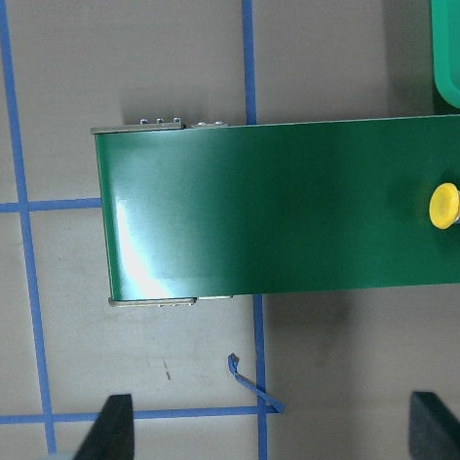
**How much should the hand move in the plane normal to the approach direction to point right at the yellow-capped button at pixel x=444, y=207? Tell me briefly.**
It's 15.9 centimetres right and 5.8 centimetres up.

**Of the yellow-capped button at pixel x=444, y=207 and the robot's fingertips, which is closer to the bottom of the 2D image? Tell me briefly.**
The robot's fingertips are closer to the bottom edge than the yellow-capped button at pixel x=444, y=207.

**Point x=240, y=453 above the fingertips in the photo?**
No.

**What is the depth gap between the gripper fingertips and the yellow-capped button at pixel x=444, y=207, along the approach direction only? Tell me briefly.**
Estimated 22.0 centimetres.

